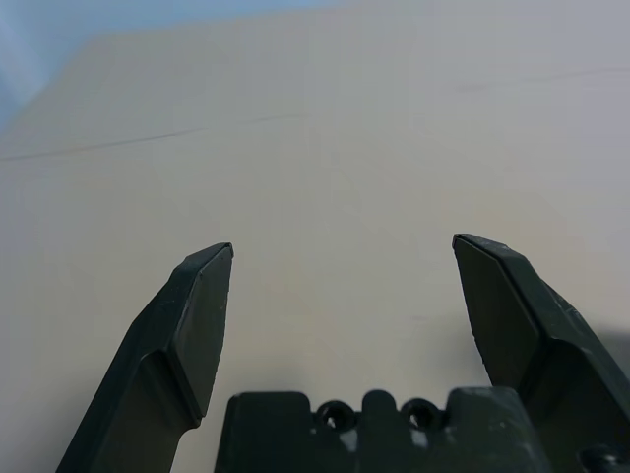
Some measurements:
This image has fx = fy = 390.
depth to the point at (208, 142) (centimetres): 38
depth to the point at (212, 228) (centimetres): 28
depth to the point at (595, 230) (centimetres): 26
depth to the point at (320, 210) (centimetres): 29
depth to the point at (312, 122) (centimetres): 41
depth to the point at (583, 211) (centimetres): 28
